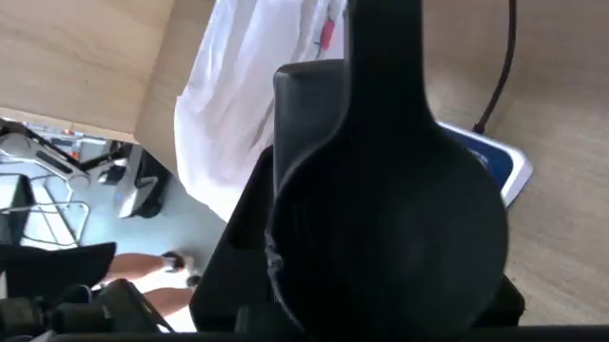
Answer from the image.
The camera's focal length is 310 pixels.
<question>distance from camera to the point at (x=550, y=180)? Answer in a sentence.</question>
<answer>The camera is separated from the point at (x=550, y=180) by 24 cm.</answer>
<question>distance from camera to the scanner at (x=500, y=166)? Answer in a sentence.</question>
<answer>The camera is separated from the scanner at (x=500, y=166) by 20 cm.</answer>
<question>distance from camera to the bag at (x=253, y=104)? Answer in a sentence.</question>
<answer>The camera is separated from the bag at (x=253, y=104) by 41 cm.</answer>
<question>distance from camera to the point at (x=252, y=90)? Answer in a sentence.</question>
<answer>The camera is separated from the point at (x=252, y=90) by 41 cm.</answer>
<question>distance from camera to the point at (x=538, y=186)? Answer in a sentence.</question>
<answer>The camera is separated from the point at (x=538, y=186) by 24 cm.</answer>
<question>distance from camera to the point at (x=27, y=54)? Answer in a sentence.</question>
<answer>The camera is separated from the point at (x=27, y=54) by 52 cm.</answer>
